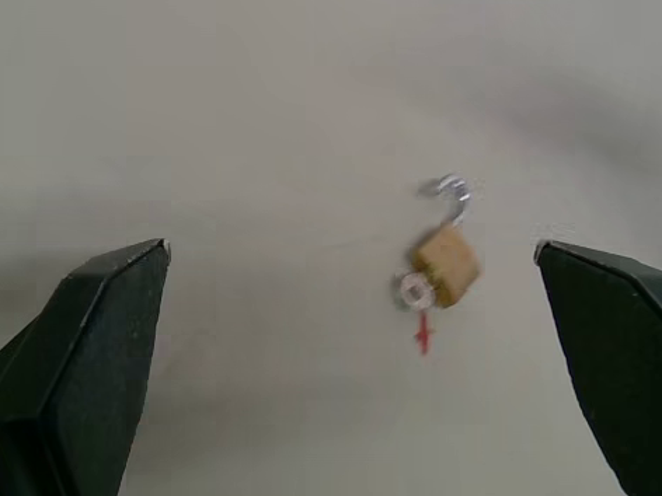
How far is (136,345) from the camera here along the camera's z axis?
0.084 m

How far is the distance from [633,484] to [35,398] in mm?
76

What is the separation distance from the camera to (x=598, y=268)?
0.281 ft

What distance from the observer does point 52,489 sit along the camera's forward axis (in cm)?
6.2

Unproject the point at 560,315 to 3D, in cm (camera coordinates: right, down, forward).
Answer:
(3.9, 1.2, 9.8)

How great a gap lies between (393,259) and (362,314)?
0.088ft

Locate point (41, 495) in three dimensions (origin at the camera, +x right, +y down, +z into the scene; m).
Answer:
(-0.033, 0.028, 0.062)

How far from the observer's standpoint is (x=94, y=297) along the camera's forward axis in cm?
7.2

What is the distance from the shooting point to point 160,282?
0.323 feet

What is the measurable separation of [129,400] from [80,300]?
1.9 centimetres

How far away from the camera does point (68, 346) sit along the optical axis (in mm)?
65

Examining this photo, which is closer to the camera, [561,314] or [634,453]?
[634,453]

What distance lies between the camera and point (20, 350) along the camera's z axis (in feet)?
0.211

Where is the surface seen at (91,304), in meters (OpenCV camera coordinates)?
(-0.031, 0.007, 0.071)

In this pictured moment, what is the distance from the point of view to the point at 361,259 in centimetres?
18.2

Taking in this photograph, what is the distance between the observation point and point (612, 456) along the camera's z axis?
0.081m

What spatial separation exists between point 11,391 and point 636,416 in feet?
0.255

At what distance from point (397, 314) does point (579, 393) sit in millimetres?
97
